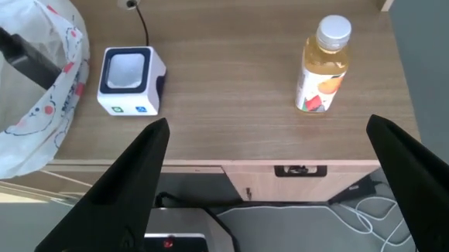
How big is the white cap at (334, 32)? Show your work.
Physical span ~ 4.0 cm
Edges: (334, 15), (334, 49)
Span in the image = 49 - 15 = 34 px
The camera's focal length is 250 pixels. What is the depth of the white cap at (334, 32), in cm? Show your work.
Distance from the camera = focal length * physical span / span in the image = 250 * 4.0 / 34 = 29.4 cm
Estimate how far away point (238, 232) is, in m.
1.09
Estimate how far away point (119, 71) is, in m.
0.45
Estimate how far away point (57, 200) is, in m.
1.16
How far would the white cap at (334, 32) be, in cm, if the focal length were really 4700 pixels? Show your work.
Distance from the camera = focal length * physical span / span in the image = 4700 * 4.0 / 34 = 552.9 cm
